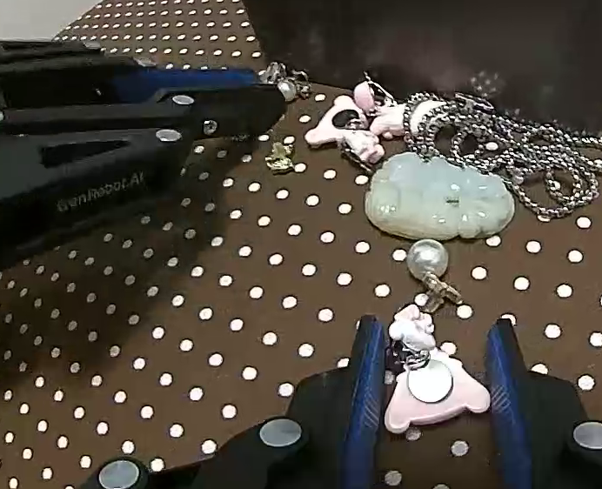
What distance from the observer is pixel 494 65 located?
15.2 centimetres

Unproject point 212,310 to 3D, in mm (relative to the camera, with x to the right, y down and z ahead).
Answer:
(-27, 20, 162)

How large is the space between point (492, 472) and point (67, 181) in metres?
0.117

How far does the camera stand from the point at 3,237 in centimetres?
11.3

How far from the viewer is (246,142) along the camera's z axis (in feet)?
0.662

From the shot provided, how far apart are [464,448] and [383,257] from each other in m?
0.060

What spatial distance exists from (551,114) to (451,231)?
0.054 metres

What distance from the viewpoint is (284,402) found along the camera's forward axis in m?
0.137

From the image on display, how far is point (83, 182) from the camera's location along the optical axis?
0.392ft

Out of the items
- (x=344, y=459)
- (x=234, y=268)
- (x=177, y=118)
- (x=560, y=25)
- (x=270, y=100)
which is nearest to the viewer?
(x=344, y=459)

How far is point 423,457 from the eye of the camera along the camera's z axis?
4.66 inches

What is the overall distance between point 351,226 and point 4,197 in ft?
0.330

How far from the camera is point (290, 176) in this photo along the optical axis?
0.604ft

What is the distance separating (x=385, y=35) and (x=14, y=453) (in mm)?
188

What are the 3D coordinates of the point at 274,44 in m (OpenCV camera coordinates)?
(-0.013, -0.079, 0.206)

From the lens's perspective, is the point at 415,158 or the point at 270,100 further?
the point at 270,100

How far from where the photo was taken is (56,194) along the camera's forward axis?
0.380 feet

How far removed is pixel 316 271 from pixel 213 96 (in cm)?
7.1

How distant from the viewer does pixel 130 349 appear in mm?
163

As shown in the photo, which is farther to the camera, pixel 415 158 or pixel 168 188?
pixel 415 158

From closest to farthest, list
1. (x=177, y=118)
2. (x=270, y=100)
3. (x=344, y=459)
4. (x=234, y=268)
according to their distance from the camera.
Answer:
(x=344, y=459)
(x=177, y=118)
(x=234, y=268)
(x=270, y=100)

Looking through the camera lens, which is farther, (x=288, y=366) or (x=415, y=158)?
(x=415, y=158)

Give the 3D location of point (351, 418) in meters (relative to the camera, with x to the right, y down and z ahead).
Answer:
(0.007, 0.028, 0.083)
